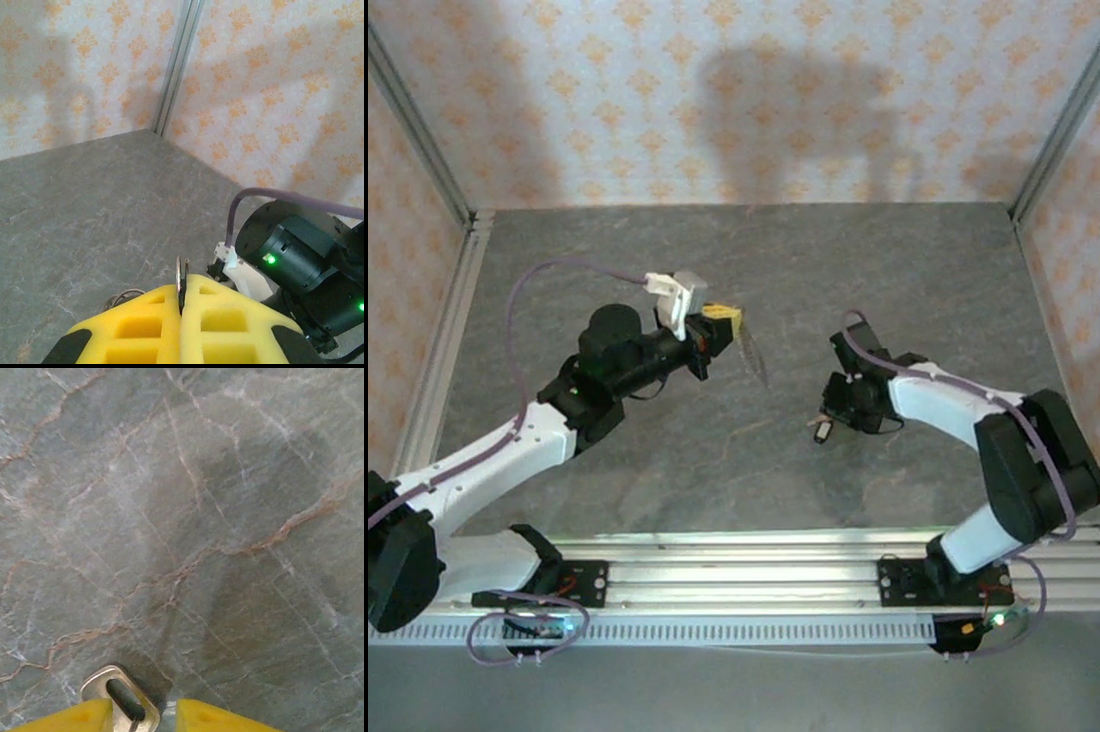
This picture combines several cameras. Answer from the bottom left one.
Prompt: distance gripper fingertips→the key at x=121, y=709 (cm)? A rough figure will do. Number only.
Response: 1

